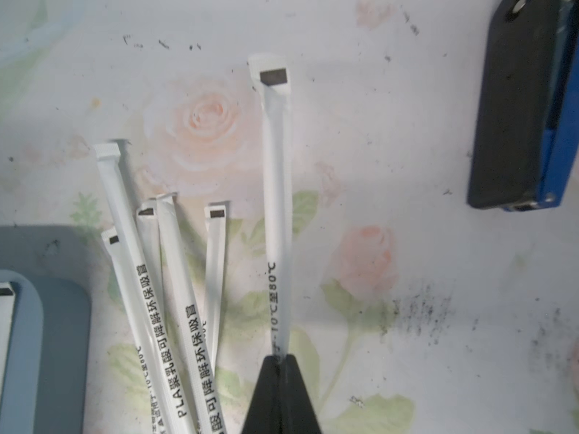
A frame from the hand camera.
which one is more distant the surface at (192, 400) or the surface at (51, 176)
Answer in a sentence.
Of the surface at (192, 400) and the surface at (51, 176), the more distant from the viewpoint is the surface at (51, 176).
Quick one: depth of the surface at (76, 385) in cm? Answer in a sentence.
In this image, the depth of the surface at (76, 385) is roughly 14.2 cm.
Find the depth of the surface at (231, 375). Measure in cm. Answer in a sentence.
The photo places the surface at (231, 375) at a depth of 15.6 cm.
